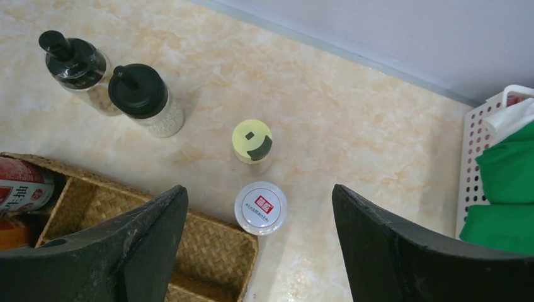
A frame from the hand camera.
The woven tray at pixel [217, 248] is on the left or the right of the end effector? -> Left
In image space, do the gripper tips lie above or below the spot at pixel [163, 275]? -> Above
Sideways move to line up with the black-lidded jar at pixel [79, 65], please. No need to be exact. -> 213 millimeters left
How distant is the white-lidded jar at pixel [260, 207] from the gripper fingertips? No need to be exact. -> Approx. 165 millimeters
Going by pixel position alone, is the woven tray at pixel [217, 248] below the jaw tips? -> Yes
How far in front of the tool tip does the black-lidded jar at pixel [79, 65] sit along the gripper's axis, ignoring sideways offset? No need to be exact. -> Approx. 198 millimeters
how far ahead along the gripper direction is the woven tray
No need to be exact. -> Approx. 65 millimeters
